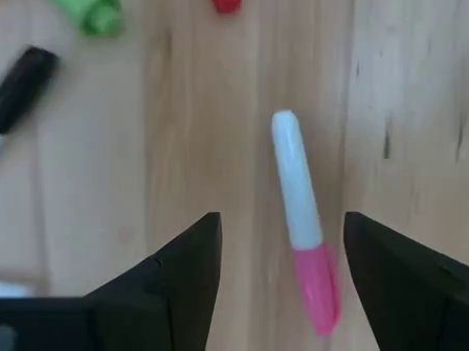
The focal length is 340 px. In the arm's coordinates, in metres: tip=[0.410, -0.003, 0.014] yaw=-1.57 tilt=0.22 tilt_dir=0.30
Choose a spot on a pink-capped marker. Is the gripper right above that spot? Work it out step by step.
Pink-capped marker: pixel (300, 226)
Where the gripper would land: (281, 210)
Gap right in the image: about 0.007 m
Gap up in the image: about -0.005 m
Image right, in the arm's axes = (cos(yaw), sin(yaw)) = (cos(-1.57), sin(-1.57)) = (0.001, -1.000)
Image up, in the arm's axes = (-sin(yaw), cos(yaw)) = (1.000, 0.001)
Move = gap right * image right + gap up * image up = 0.007 * (0.001, -1.000) + (-0.005) * (1.000, 0.001) = (-0.005, -0.007) m
Goal = tip + move = (0.410, -0.003) + (-0.005, -0.007) = (0.405, -0.010) m
Length of the move = sqrt((-0.005)^2 + (-0.007)^2) = 0.009 m
Lined up (within 0.02 m)? 0.009 < 0.02, so yes
